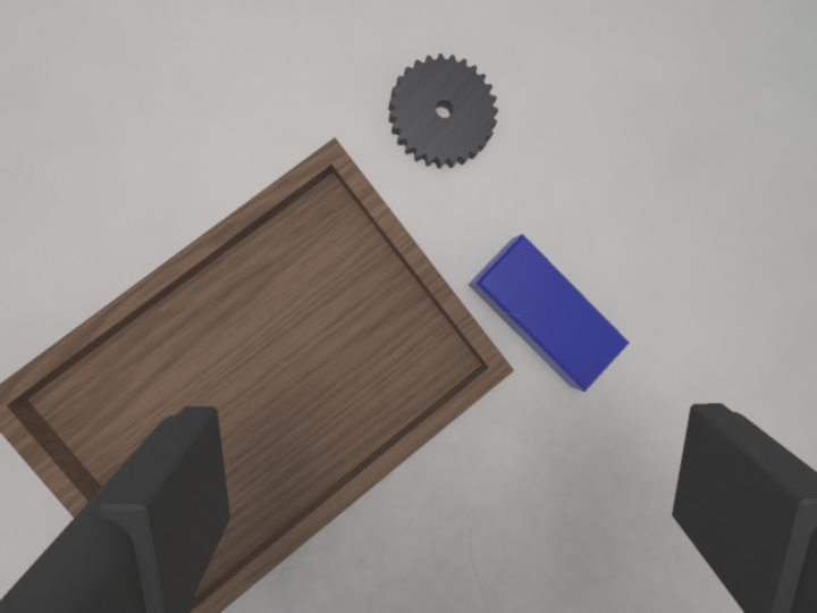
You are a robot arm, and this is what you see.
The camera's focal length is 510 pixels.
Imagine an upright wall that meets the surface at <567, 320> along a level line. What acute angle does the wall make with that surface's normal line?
approximately 0 deg
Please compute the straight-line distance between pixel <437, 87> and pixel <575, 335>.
approximately 4 inches
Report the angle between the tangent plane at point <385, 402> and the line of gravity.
approximately 90 deg
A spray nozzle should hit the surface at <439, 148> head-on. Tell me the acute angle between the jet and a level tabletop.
approximately 90 deg
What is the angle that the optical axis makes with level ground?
approximately 84 deg
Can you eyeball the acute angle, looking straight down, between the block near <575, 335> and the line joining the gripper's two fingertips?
approximately 44 deg
